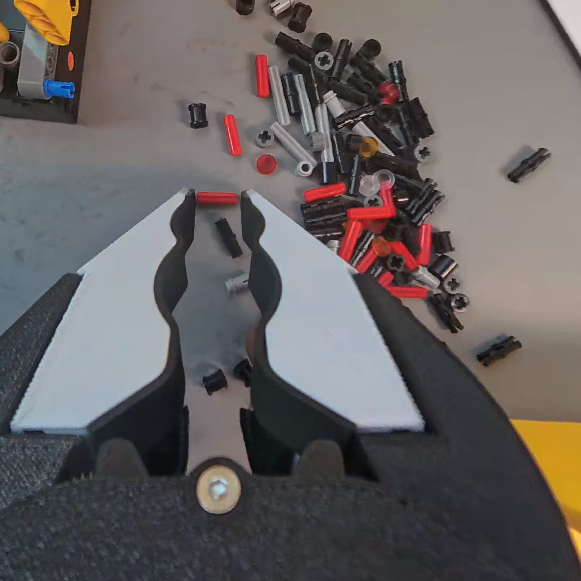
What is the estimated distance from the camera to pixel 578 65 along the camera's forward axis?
0.17 metres

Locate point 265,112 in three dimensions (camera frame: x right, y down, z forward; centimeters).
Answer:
(-1.1, -7.2, 15.0)

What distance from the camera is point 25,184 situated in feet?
0.44

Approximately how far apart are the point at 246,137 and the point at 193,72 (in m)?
0.03

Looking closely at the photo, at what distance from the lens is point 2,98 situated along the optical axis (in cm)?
10.9

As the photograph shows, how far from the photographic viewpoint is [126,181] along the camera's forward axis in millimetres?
143

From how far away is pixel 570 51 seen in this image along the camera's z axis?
0.17 meters

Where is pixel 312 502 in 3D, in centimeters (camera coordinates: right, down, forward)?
(0.2, 2.6, 5.6)

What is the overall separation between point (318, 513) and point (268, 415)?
0.087 feet

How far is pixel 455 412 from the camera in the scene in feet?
0.24

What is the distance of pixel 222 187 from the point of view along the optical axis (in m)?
0.15

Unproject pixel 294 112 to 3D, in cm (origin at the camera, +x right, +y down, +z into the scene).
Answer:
(0.0, -7.0, 14.7)

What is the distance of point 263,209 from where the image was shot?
0.12 m

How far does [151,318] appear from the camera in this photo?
8.0 centimetres
